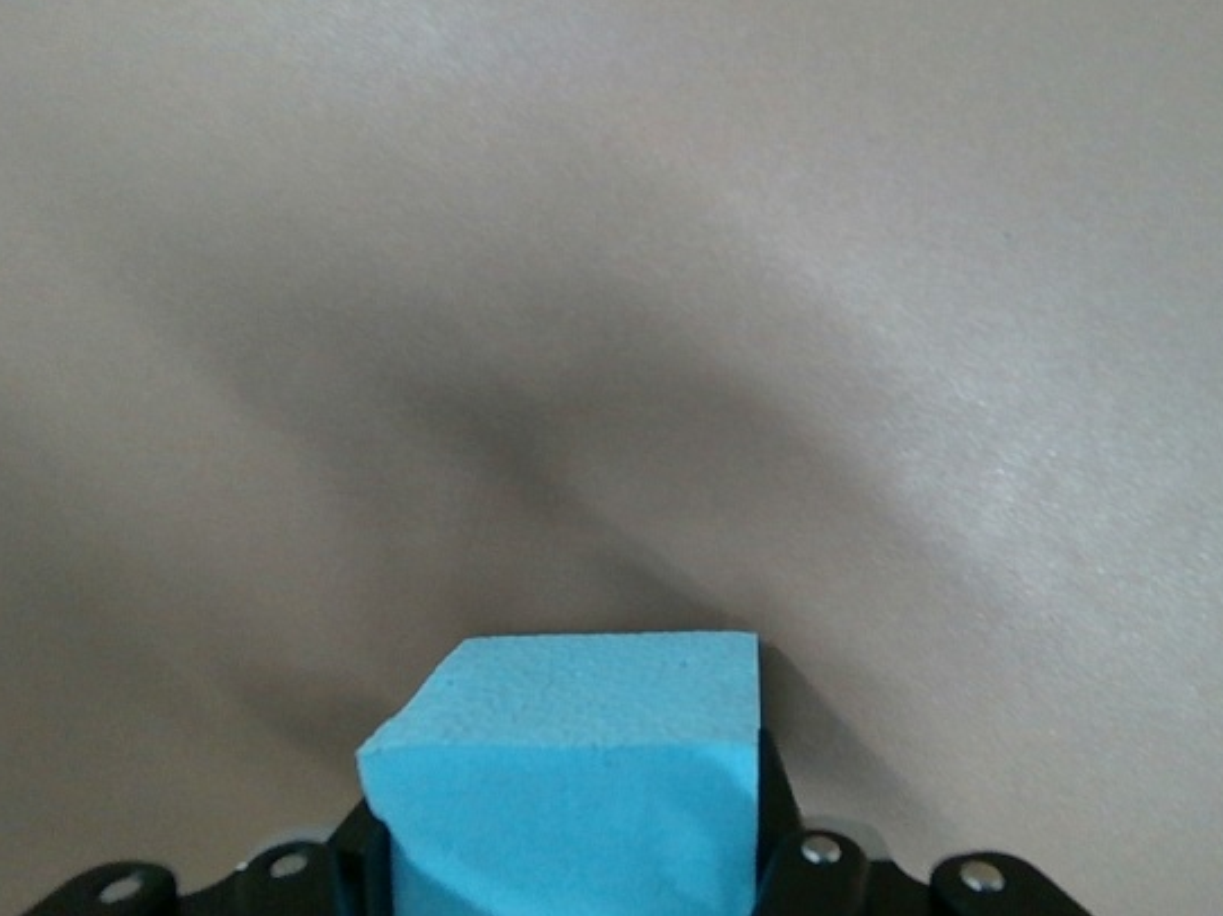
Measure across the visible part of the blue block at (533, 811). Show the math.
Actual size ≈ 5.1 cm
Edge pixels: (375, 811), (757, 811)
Apparent size = 757 − 375 = 382 px
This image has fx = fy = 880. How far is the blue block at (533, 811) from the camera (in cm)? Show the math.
Depth = focal length × actual size ÷ apparent size = 880 × 5.1 ÷ 382 = 11.7 cm
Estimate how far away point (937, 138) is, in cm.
16.2
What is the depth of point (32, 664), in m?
0.198
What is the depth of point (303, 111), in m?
0.181
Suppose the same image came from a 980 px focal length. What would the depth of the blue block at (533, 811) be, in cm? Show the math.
Depth = focal length × actual size ÷ apparent size = 980 × 5.1 ÷ 382 = 13.1 cm
